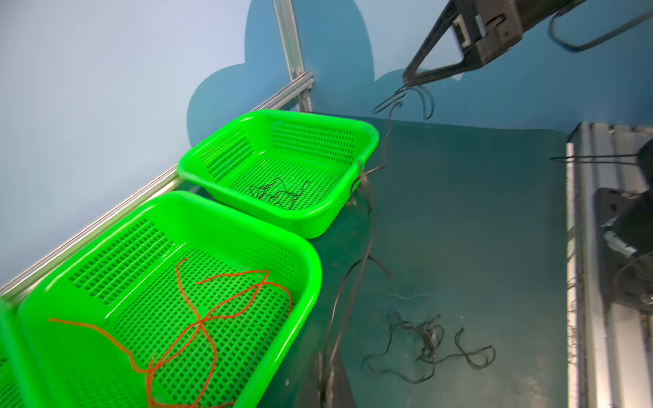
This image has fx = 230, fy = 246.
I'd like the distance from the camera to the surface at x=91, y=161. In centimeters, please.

41.3 cm

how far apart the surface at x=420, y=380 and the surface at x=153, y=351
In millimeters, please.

350 mm

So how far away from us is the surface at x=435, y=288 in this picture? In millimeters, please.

317 mm

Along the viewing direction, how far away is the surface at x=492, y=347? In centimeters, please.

26.4 cm

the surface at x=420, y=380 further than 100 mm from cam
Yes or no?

yes

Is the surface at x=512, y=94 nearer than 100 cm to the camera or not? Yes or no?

yes

